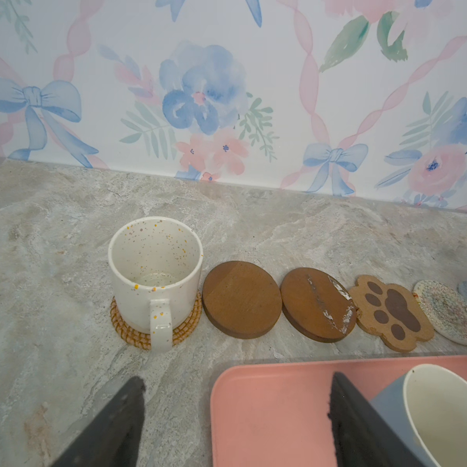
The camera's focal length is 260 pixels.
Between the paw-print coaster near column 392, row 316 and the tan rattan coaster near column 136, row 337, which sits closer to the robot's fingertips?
tan rattan coaster

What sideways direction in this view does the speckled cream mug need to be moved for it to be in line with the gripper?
right

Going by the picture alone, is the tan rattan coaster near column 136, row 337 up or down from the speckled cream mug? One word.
down

